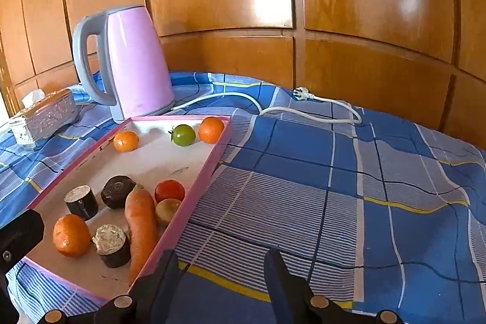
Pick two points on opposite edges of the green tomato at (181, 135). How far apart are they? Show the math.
True size ≈ 3.5 cm
Edge pixels: (170, 138), (195, 132)
Apparent size = √((195 - 170)² + (138 - 132)²) = 26 px
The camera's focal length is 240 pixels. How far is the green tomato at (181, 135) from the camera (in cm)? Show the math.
Distance from the camera = focal length · true size / apparent size = 240 · 3.5 / 26 = 32.3 cm
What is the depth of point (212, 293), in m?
0.171
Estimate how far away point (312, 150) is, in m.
0.327
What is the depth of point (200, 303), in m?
0.164
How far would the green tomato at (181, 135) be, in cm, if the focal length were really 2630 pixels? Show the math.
Distance from the camera = focal length · true size / apparent size = 2630 · 3.5 / 26 = 354.0 cm
